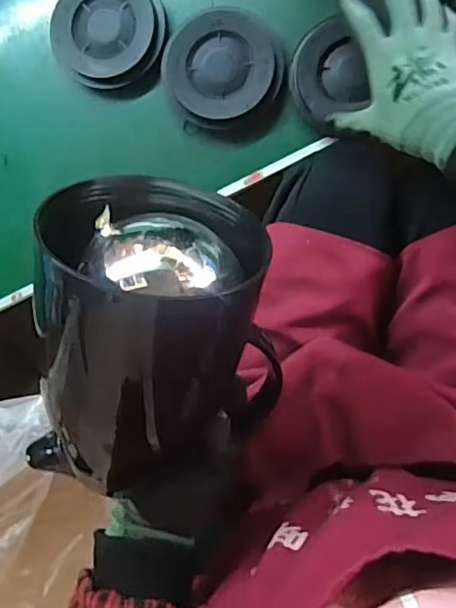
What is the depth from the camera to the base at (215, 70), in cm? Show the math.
Edges: (161, 67), (285, 67)
True span across the view ≈ 12.7 cm
Span in the image = 285 − 161 = 124 px
Focal length ≈ 570 px
Depth = focal length × true span ÷ span in the image = 570 × 12.7 ÷ 124 = 58.4 cm
